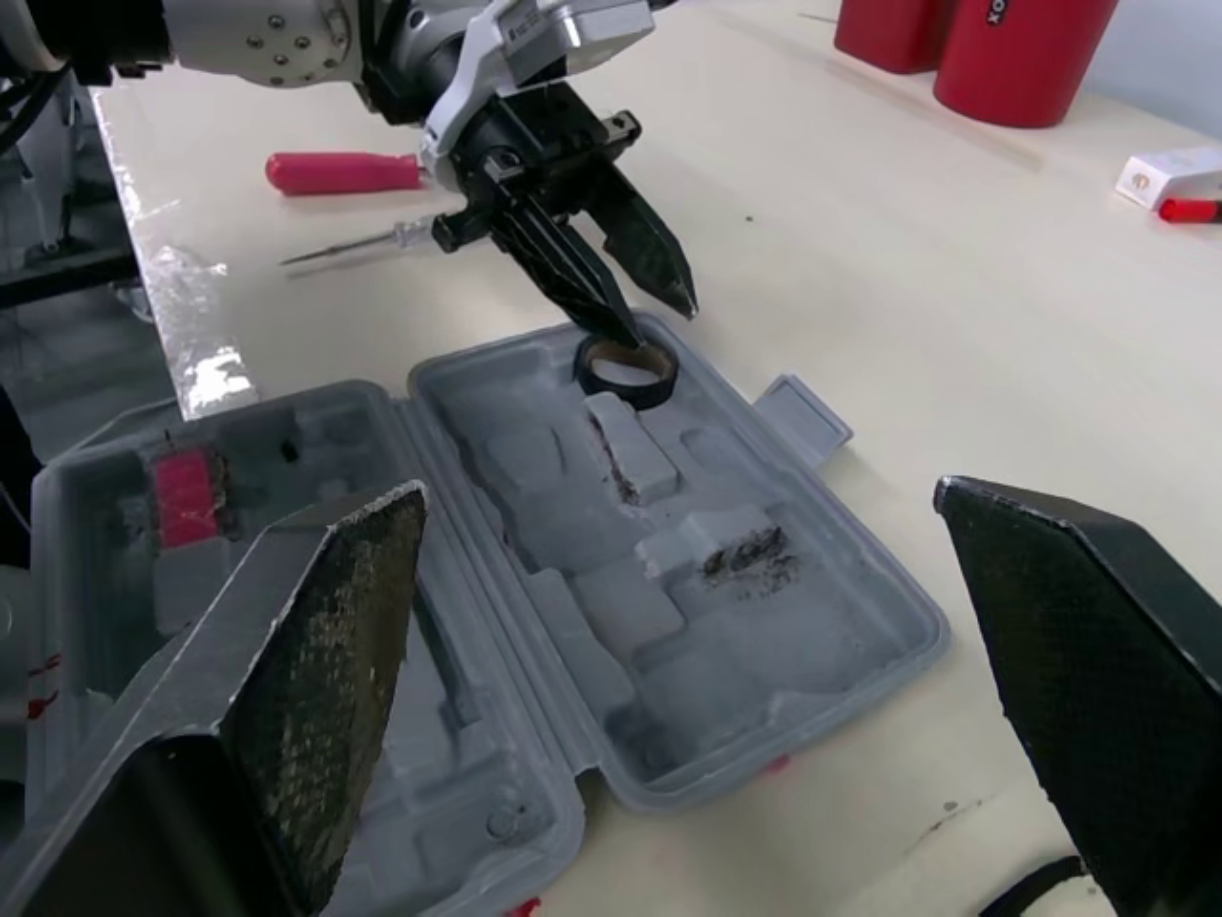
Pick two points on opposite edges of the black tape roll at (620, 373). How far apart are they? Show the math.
Real size ≈ 4.2 cm
Endpoints: (576, 370), (677, 377)
Size in the image = √((677 − 576)² + (377 − 370)²) = 101 px
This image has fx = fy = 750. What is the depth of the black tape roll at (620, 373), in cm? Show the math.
Depth = focal length × real size / size in the image = 750 × 4.2 / 101 = 31.2 cm
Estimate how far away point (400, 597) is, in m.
0.091
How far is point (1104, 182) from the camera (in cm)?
51.2
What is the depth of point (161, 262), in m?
0.391
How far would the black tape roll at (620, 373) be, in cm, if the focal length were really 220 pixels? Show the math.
Depth = focal length × real size / size in the image = 220 × 4.2 / 101 = 9.1 cm
